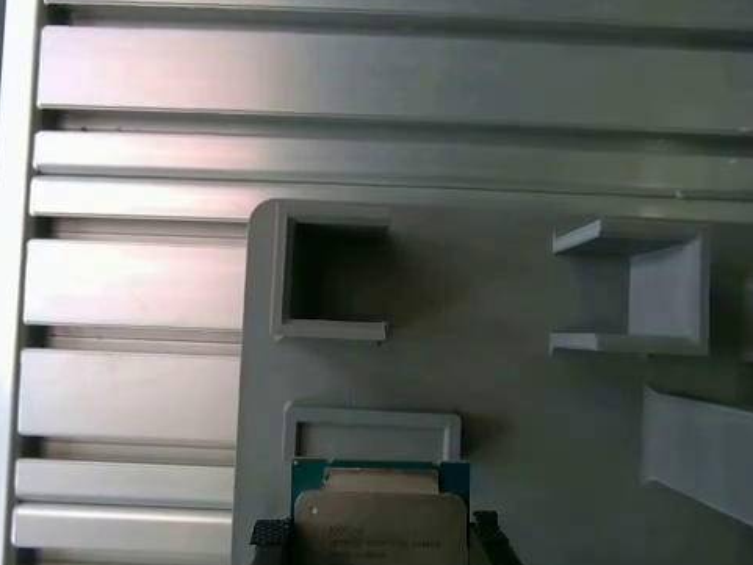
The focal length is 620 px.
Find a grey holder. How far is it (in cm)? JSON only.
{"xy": [642, 268], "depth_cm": 20.8}
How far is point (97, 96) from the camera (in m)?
0.228
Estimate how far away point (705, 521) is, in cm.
21.4
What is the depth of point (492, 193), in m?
0.227
